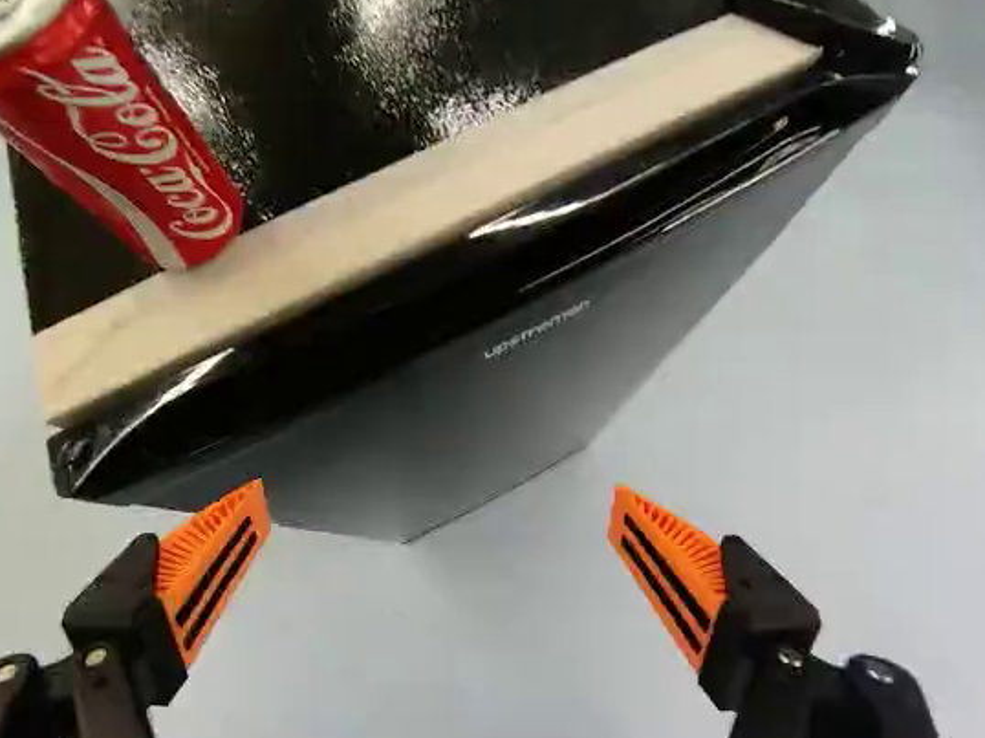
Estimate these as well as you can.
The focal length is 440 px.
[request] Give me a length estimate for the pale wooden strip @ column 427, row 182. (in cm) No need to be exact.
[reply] 44
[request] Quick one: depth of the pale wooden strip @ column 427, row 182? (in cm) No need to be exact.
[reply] 22
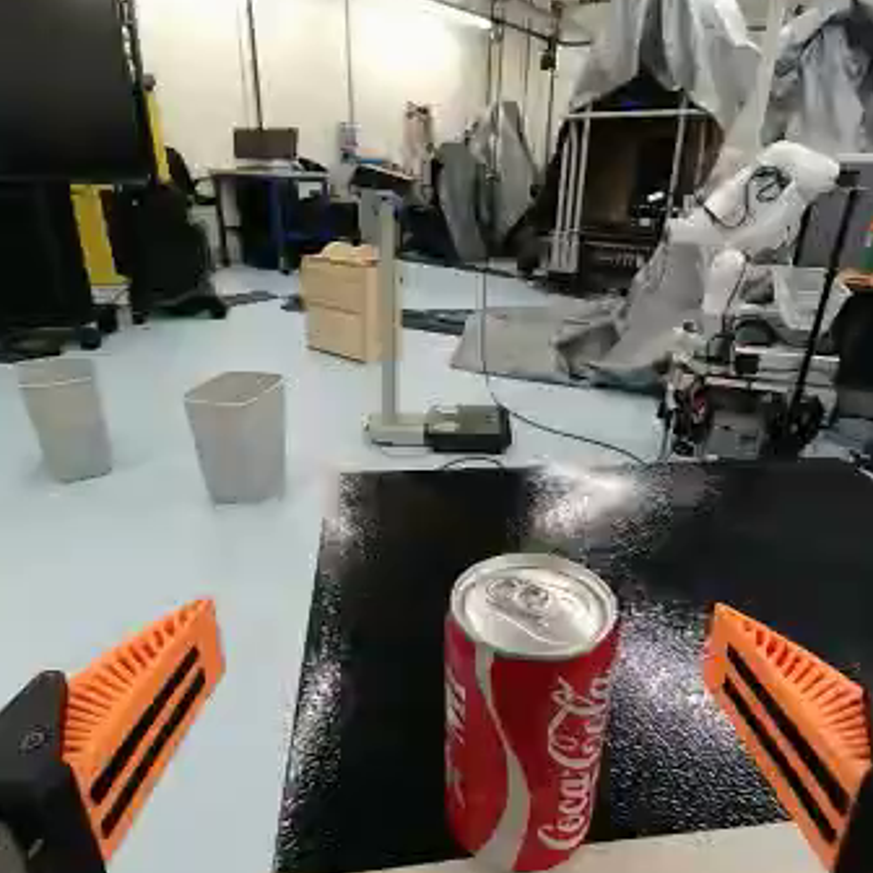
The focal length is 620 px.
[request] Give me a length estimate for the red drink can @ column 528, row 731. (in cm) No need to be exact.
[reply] 12
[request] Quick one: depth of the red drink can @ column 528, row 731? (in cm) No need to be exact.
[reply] 20
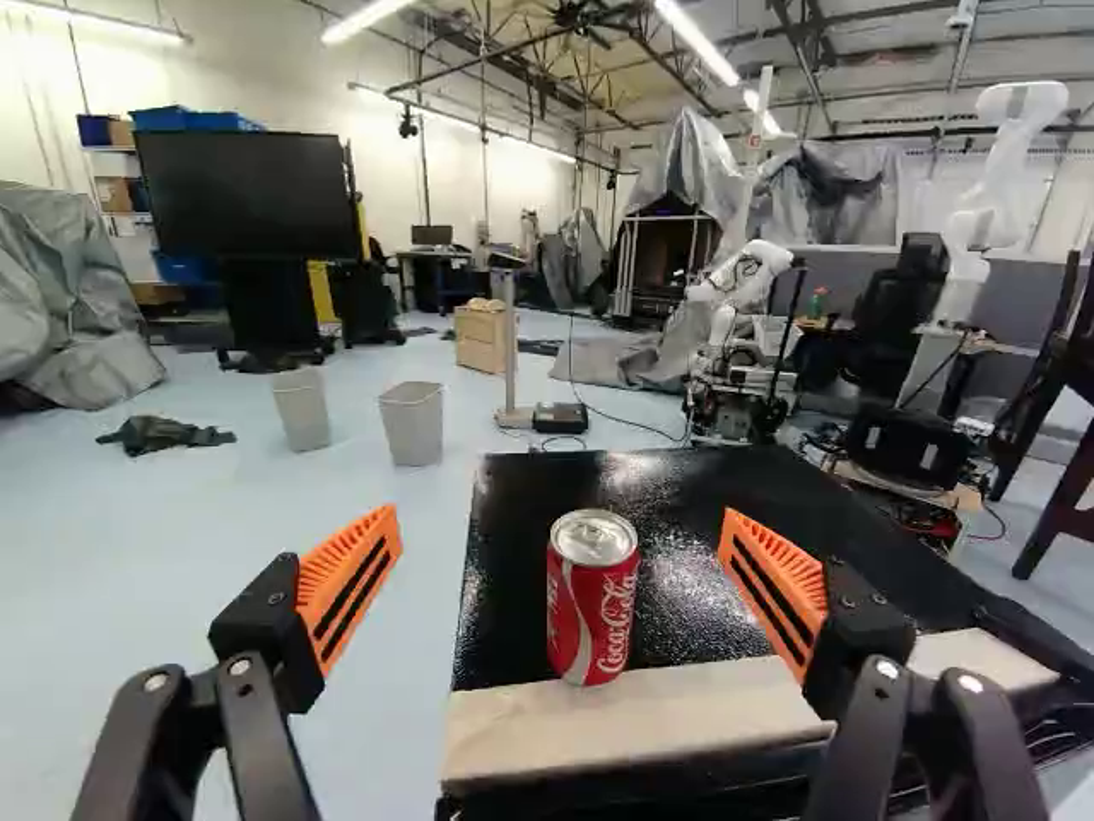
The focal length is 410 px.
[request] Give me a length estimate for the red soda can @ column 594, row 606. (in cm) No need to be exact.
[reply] 12
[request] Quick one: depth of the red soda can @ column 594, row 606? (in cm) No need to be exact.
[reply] 25
